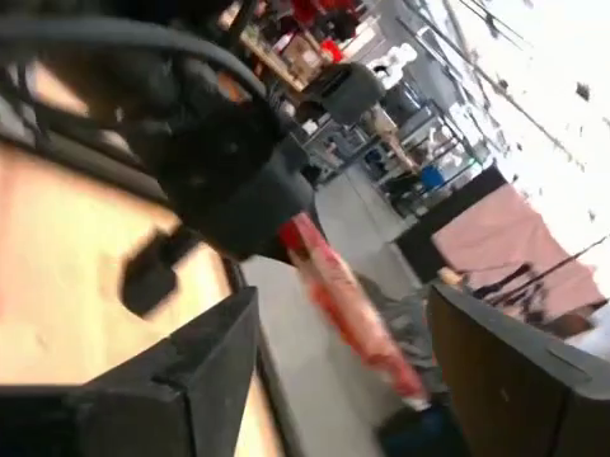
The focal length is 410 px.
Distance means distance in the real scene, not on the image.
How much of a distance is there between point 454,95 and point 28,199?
5.149m

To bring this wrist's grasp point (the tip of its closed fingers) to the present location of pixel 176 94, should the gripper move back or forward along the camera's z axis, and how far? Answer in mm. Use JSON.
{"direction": "forward", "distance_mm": 76}

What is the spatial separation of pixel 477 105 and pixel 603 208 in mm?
1758

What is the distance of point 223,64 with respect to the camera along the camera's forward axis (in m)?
0.177

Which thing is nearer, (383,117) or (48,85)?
(48,85)

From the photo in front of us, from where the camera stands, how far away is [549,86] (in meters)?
4.144

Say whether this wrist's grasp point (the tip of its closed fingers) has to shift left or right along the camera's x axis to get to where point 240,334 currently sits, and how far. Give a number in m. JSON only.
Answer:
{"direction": "left", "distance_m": 0.023}

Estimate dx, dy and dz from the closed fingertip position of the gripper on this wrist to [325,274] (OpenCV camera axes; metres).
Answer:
(0.002, 0.007, 0.120)

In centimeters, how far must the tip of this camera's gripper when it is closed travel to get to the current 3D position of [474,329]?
3.7

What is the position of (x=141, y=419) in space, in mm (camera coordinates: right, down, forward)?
(-18, 21, 45)

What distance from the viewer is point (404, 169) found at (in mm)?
5080

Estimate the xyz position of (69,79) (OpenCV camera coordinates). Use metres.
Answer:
(-0.102, -0.065, 0.176)

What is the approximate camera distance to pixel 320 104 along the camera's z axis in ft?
0.704

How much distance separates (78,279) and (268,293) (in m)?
1.998

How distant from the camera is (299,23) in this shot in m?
3.500

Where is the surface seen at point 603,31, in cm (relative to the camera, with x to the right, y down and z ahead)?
(251.0, -166.5, 346.2)

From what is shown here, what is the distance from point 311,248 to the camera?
0.232m

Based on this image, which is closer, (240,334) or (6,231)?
(240,334)

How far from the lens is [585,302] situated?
11.069 feet

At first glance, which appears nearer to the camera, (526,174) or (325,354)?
(325,354)

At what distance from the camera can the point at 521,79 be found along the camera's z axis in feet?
14.437

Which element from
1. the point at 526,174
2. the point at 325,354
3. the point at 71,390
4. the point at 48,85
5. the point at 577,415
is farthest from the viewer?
the point at 526,174

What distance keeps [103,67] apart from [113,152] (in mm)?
408

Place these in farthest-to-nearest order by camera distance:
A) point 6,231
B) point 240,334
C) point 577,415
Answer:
point 6,231 > point 240,334 > point 577,415

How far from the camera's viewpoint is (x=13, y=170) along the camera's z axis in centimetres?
41.7

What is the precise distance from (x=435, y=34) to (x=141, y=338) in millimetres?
5442

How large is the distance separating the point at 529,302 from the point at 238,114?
399.3cm
